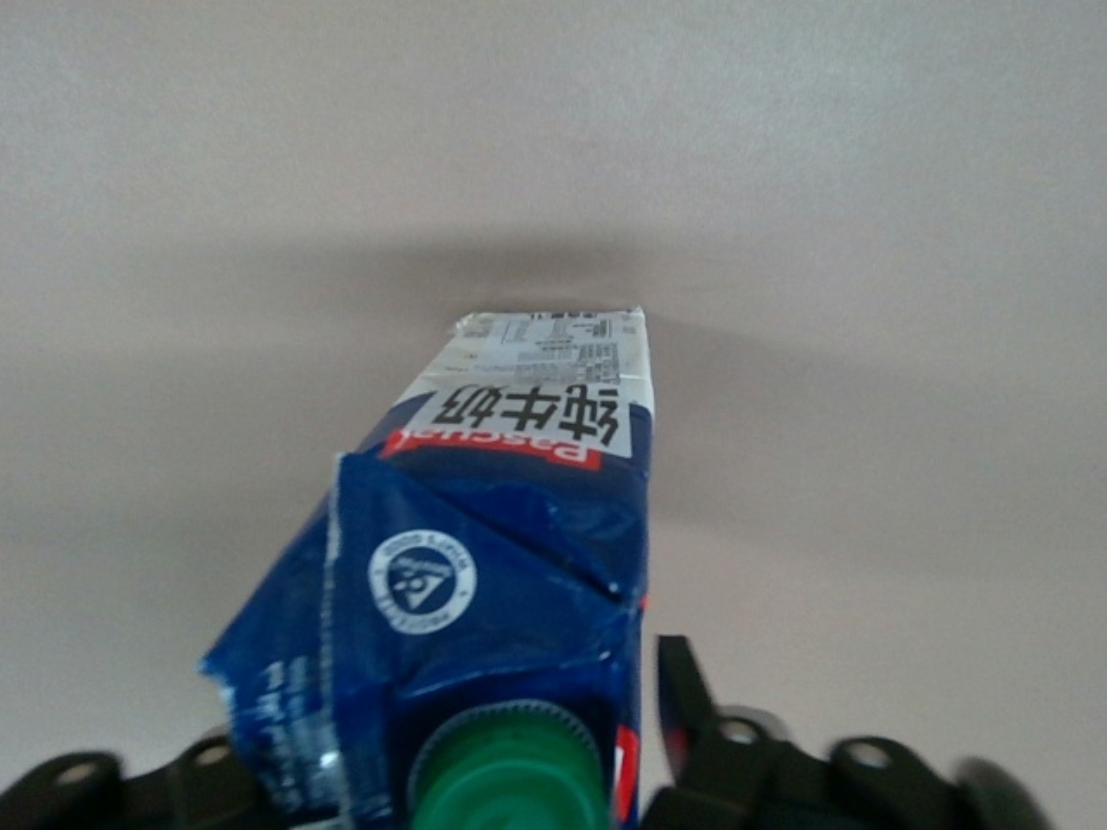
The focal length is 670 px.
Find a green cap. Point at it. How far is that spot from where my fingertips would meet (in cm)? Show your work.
Where the fingertips would meet: pixel (513, 661), depth ≈ 16.4 cm
Green cap: pixel (512, 789), depth ≈ 9.0 cm
Forward = object depth − fingertip depth = 9.0 − 16.4 = -7.4 cm
Right of the fingertips ≈ 0.5 cm
Down from the fingertips ≈ -0.9 cm
Distance = √(forward² + right² + down²) = √((-7.4)² + 0.5² + (-0.9)²) = 7.5 cm
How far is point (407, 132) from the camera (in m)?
0.252
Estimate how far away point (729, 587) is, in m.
0.305
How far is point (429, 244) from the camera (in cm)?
26.5
